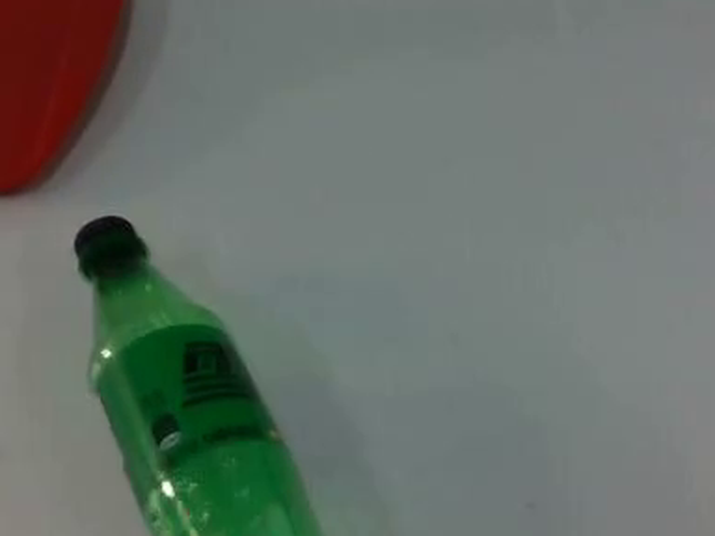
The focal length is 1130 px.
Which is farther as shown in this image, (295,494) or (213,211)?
(213,211)

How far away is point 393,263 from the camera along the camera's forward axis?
528 millimetres

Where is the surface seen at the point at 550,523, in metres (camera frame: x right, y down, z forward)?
(0.075, 0.100, 0.443)

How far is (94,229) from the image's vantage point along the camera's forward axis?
0.492m

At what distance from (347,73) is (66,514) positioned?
0.280m

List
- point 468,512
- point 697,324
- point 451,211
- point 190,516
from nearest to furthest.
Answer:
point 190,516 < point 468,512 < point 697,324 < point 451,211

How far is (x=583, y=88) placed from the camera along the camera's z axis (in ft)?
1.951

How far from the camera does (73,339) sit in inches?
20.00

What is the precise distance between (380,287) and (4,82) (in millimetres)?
245

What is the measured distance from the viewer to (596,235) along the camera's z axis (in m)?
0.533

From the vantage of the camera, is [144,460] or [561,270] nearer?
[144,460]

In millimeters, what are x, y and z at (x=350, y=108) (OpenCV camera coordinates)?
(-3, -83, 593)

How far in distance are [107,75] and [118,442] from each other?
0.836 ft

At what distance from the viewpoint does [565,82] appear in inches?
23.56

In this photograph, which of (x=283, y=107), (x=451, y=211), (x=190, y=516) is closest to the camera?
(x=190, y=516)

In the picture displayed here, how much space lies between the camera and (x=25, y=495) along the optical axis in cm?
46.0

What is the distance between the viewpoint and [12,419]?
483mm

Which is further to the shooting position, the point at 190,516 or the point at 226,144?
the point at 226,144

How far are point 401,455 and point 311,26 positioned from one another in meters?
0.275

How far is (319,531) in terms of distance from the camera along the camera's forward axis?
40.6cm

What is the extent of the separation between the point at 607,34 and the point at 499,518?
11.62 inches

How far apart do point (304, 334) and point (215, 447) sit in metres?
0.111

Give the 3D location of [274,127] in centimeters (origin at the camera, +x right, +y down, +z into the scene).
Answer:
(-4.3, -7.3, 58.7)
